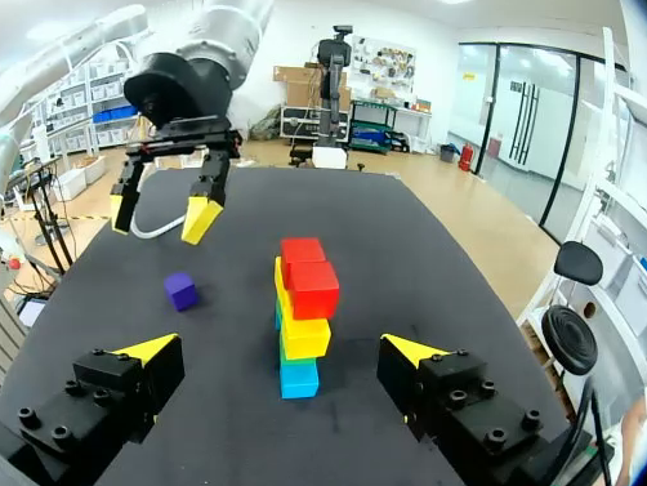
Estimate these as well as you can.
In three-dimensional space, how far apart are the black table at pixel (450, 254) and the purple cube at pixel (181, 289)? 16.8 in
Find the distance between the surface at (291, 197) and the surface at (357, 458). 18.7 in
Which is closer to where the photo was taken from, the black table at pixel (450, 254) or the surface at (446, 106)? The black table at pixel (450, 254)
